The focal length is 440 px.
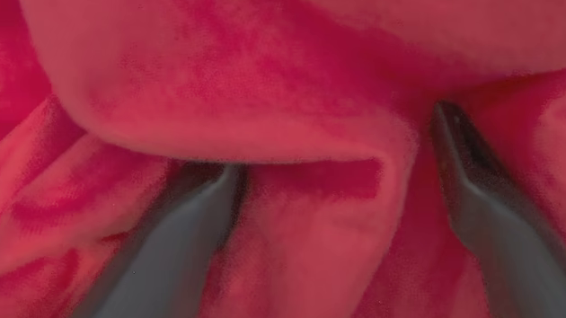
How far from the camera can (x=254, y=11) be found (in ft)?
0.270

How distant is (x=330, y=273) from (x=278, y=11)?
1.99 inches

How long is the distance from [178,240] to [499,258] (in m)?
0.053

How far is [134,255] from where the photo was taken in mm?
73

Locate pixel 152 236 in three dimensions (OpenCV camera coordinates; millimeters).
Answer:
(-21, 12, 76)

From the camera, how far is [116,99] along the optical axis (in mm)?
80

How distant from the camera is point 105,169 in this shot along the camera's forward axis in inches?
3.49

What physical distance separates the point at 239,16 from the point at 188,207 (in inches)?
1.43

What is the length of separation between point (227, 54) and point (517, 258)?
0.202 ft

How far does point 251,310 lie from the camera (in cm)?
9.1

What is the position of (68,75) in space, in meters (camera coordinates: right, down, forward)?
(-0.037, -0.015, 0.078)

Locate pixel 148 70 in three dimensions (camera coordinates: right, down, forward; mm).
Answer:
(-24, -16, 81)

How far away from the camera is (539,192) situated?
8.1cm

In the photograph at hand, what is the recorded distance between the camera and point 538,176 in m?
0.081

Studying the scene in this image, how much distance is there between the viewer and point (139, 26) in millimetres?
78

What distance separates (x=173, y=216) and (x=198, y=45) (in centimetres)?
3.1

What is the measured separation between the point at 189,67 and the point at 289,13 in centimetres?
2.1

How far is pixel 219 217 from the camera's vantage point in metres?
0.087
